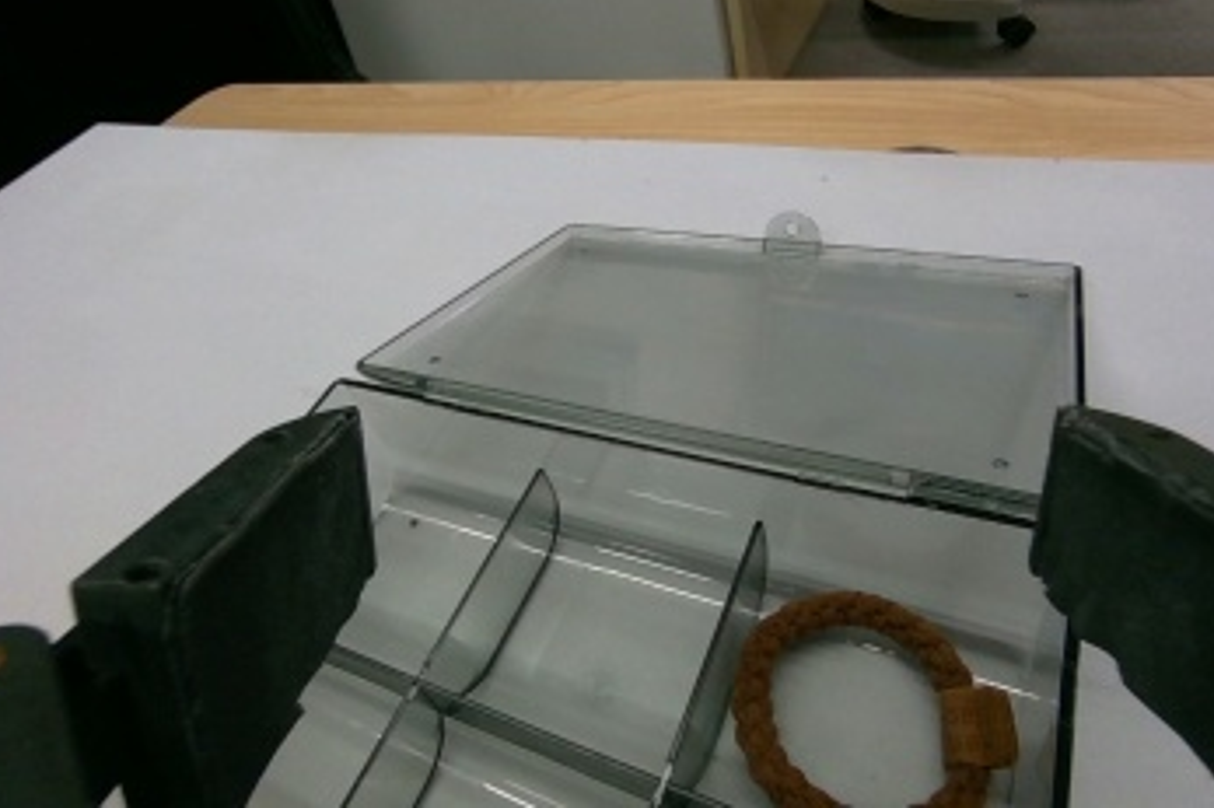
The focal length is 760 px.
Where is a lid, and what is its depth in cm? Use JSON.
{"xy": [865, 369], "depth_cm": 22.8}
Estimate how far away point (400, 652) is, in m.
0.20
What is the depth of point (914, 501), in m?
0.15
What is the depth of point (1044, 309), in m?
0.23
